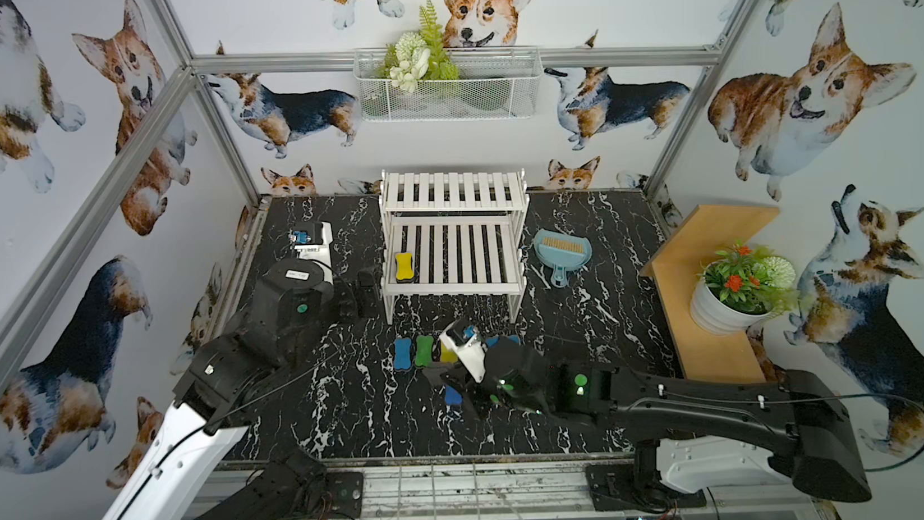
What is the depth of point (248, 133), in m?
1.11
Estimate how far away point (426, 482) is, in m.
0.77
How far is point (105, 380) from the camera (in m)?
0.70
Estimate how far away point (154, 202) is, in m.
0.83
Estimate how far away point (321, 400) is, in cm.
86.5
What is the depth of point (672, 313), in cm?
91.4
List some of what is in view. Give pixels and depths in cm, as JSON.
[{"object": "white wooden slatted shelf", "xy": [446, 233], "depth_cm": 98.2}, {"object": "white potted red flower plant", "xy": [734, 293], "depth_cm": 77.7}]
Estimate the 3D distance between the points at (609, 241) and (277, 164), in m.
0.94
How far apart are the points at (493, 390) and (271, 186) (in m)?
0.94
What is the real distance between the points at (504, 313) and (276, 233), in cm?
65.1
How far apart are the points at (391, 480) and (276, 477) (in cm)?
23.4
